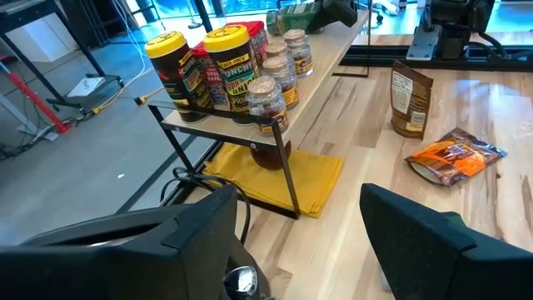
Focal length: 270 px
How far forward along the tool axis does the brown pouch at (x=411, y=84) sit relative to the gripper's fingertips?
31.8 centimetres.
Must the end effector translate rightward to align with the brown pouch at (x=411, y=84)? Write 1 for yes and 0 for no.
1
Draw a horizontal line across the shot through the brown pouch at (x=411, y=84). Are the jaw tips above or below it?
Below.
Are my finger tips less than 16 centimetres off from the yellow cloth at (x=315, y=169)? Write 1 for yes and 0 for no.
0
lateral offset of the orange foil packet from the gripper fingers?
25.9 centimetres to the right.
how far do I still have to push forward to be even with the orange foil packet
27.1 centimetres.
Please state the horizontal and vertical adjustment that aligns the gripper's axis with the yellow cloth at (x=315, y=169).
6.5 centimetres to the right, 12.4 centimetres down.
